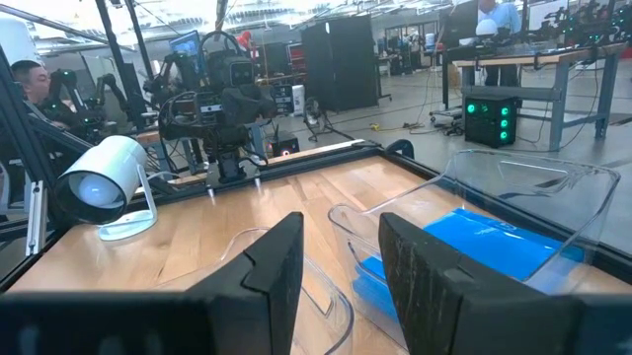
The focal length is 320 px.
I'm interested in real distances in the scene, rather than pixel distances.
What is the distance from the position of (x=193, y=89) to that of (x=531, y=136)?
3.318 m

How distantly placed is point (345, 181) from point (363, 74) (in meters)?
3.775

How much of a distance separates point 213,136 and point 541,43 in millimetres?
3138

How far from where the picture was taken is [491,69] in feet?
10.754

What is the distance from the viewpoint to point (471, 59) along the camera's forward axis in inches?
129.50

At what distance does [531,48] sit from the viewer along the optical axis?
8.786 ft

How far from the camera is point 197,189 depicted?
72.8 centimetres

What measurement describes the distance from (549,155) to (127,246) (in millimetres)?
3059

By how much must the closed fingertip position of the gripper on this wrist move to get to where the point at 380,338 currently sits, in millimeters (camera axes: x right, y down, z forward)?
(50, 129, 183)

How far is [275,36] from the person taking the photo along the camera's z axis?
13.624 ft

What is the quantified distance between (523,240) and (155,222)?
604mm

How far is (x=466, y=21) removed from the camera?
3547 millimetres

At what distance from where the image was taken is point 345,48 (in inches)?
159.22

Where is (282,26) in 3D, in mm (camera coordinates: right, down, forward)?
(-406, -1971, 4149)

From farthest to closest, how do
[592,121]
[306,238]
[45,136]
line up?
1. [592,121]
2. [45,136]
3. [306,238]

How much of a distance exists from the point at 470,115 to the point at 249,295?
365.3 centimetres

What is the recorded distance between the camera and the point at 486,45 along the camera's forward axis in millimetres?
3256

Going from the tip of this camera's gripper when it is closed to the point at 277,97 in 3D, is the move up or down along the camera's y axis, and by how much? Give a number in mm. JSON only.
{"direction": "up", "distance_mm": 179}

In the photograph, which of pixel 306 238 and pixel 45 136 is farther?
pixel 45 136

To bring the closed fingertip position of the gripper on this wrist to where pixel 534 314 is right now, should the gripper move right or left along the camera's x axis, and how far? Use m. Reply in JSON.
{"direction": "right", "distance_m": 0.020}

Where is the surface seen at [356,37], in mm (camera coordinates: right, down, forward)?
(537, -1763, 4025)

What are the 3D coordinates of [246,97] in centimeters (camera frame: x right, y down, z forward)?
(-12.2, -14.5, 57.6)

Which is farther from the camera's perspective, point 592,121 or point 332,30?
point 332,30

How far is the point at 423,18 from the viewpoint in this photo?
437.1cm

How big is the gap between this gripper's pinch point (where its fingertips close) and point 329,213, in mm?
424

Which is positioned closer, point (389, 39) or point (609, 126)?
point (609, 126)

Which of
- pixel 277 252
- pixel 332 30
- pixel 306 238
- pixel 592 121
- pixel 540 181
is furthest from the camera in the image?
pixel 332 30
